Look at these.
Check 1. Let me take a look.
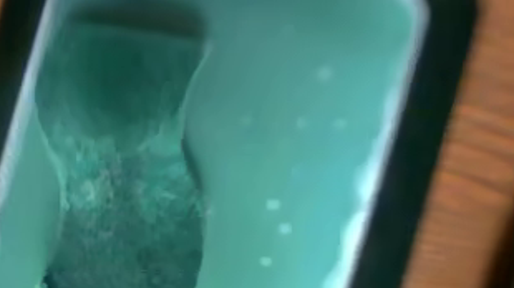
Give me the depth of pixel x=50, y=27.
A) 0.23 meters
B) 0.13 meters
A

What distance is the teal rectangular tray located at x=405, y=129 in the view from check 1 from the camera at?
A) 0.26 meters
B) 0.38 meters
A

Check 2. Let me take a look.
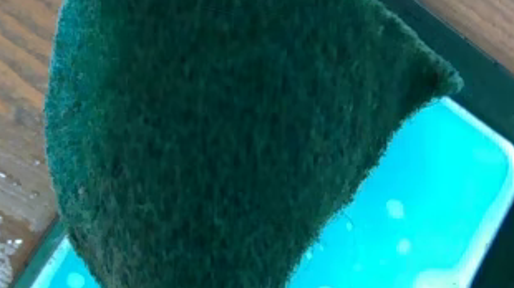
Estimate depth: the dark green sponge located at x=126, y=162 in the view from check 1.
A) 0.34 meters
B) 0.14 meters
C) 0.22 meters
C

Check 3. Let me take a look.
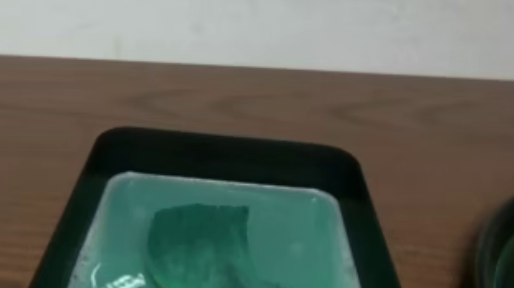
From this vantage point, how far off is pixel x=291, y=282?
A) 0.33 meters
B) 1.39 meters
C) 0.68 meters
A

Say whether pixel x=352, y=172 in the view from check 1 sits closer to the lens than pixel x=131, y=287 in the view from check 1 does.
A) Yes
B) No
B

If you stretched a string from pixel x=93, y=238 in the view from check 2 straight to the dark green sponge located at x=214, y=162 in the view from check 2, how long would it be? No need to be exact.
0.02 meters

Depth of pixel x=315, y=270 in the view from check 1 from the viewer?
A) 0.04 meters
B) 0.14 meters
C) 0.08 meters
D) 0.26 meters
D

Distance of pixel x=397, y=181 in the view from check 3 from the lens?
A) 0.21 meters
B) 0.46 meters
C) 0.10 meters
B

